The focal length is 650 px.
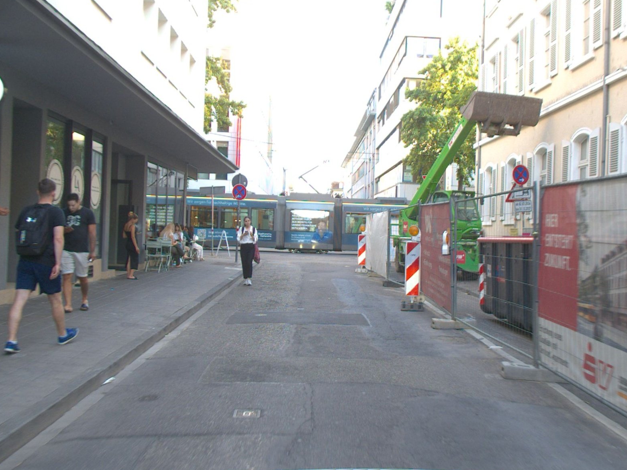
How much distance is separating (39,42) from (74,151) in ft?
13.8

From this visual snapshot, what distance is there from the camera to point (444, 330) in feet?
32.7

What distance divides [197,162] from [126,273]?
29.7 ft

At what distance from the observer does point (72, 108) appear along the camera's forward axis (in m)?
12.6

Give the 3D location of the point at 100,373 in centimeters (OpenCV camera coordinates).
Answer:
(-208, 129, 641)

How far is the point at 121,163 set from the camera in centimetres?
1805

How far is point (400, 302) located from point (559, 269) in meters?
7.17

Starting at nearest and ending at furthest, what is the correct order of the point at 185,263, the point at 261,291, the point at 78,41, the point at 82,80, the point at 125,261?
the point at 78,41, the point at 82,80, the point at 261,291, the point at 125,261, the point at 185,263

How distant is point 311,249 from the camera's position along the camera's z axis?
129 ft

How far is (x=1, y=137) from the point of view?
32.3 feet

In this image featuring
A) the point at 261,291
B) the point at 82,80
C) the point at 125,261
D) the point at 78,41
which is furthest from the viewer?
the point at 125,261

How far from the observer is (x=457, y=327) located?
10182mm

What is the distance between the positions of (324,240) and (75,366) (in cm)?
3256

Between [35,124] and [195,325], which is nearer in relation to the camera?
[195,325]

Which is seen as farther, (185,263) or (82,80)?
(185,263)

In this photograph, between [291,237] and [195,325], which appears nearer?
[195,325]

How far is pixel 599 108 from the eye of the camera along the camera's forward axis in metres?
15.5

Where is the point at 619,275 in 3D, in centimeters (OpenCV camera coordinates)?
(242, 31, 504)

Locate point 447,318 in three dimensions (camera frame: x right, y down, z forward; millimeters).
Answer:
(2346, 1404, 11308)

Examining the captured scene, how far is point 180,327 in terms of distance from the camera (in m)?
9.88

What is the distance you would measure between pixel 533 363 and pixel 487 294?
3981 millimetres

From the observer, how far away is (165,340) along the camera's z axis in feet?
28.8

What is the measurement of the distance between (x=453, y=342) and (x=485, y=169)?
17776mm
